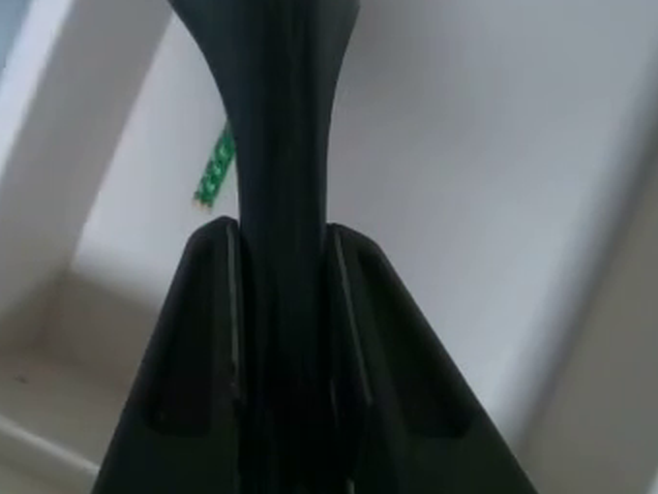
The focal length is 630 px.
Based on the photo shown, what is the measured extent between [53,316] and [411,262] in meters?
0.249

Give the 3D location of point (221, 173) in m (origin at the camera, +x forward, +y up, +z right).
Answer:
(0.413, 0.048, -0.071)

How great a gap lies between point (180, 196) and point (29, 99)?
0.153m

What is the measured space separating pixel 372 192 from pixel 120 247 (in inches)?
6.95

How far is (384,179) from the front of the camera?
442mm

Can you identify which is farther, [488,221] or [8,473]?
[488,221]

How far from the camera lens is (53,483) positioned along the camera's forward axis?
0.293 meters

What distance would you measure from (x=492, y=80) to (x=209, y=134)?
191 mm

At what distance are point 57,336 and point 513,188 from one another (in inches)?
12.86

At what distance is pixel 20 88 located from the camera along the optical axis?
0.923 ft

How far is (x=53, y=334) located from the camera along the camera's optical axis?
416 mm

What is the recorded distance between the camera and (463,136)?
0.443 metres

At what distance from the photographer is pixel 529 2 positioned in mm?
438

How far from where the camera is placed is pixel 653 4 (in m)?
0.442

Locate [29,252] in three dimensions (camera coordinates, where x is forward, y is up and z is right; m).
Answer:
(0.347, -0.003, -0.173)

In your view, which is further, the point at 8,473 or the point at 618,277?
the point at 618,277

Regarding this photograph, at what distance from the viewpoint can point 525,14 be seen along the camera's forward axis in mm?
439

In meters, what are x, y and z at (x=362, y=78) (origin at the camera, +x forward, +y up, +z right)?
(0.439, 0.114, 0.021)

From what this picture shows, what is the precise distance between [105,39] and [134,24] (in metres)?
0.034

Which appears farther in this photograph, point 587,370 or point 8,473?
point 587,370

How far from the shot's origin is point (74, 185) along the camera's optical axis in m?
0.371
